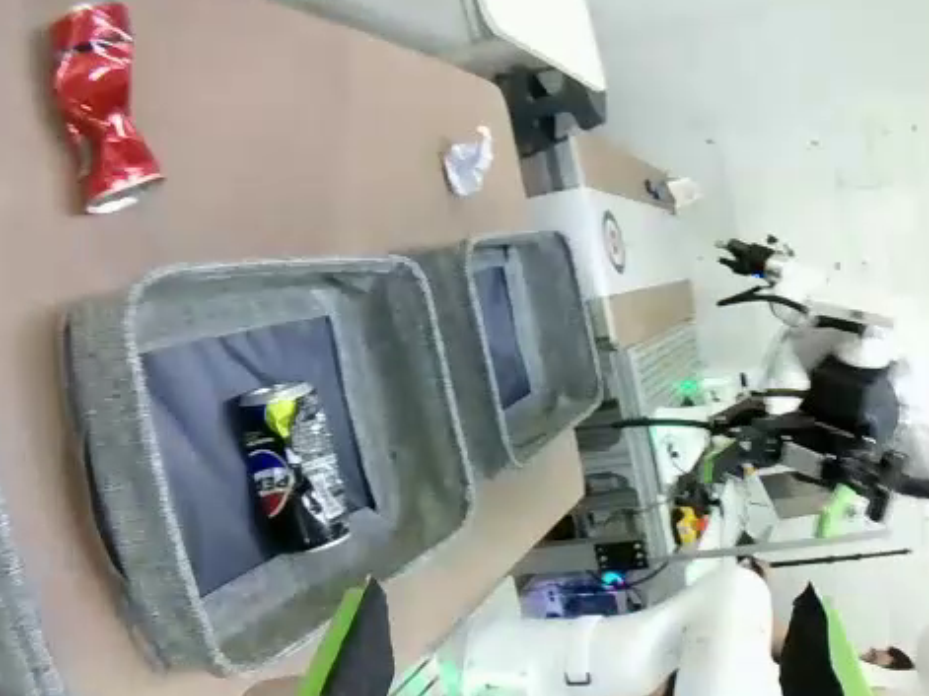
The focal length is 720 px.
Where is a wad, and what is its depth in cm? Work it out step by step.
Pixel: (466, 160)
Edges: (442, 162), (492, 162)
Span in the image = 492 - 442 = 50 px
Actual span ≈ 5.5 cm
Depth = focal length * actual span / span in the image = 720 * 5.5 / 50 = 79.2 cm
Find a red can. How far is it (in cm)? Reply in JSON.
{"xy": [97, 81], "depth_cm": 31.8}
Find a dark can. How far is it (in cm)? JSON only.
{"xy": [290, 464], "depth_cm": 44.9}
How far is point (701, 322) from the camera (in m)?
2.940
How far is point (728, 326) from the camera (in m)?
2.903
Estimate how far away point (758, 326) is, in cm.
285.0
